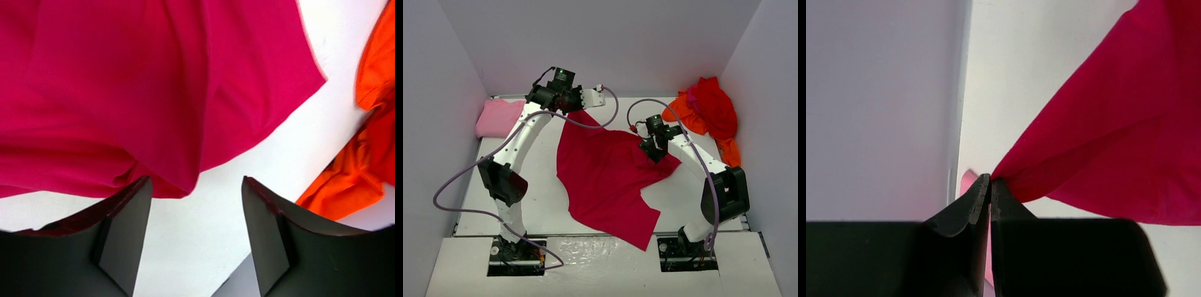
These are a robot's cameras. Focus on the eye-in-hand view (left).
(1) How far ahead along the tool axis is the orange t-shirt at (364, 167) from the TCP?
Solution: The orange t-shirt at (364, 167): 13 centimeters.
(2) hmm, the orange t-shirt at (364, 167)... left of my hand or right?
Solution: Hmm, right.
